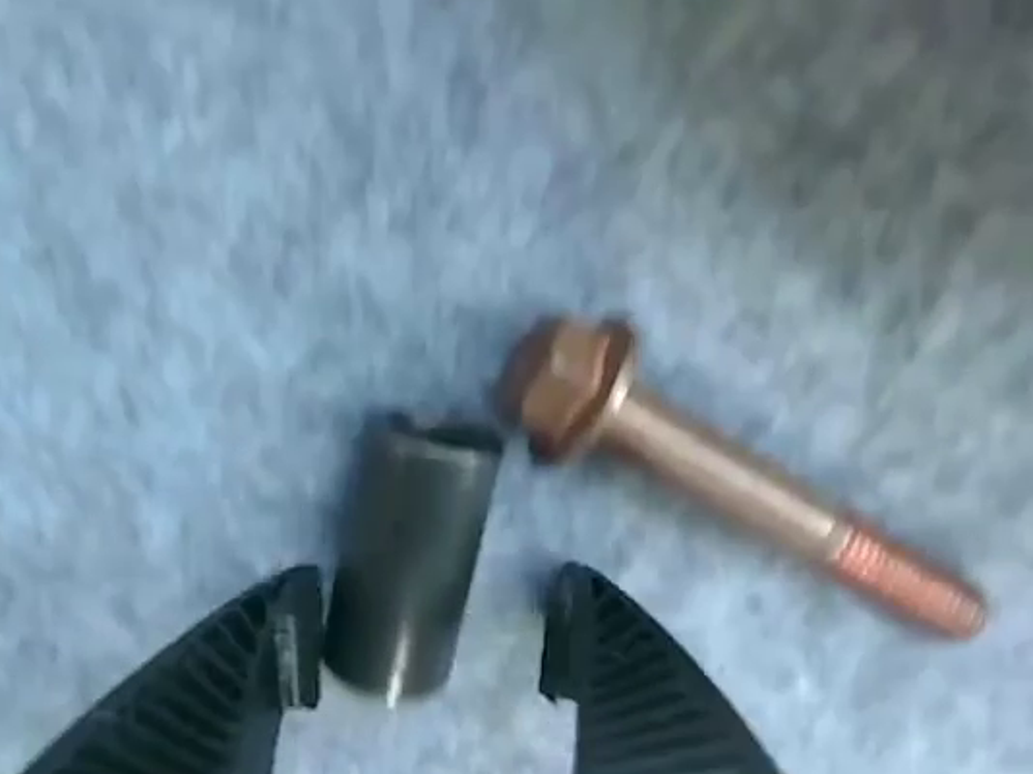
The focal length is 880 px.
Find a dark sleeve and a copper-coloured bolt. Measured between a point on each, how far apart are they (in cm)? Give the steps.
Dark sleeve: at (411, 546), depth ≈ 11.6 cm
Copper-coloured bolt: at (736, 488), depth ≈ 11.6 cm
Gap in the image plane ≈ 4.3 cm
Depth gap = 11.6 - 11.6 = 0.0 cm
Straight-line distance = √(gap in the image plane² + depth gap²) = √(4.3² + 0.0²) = 4.3 cm
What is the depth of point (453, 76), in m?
0.111
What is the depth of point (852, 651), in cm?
12.9
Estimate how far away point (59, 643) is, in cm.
13.1
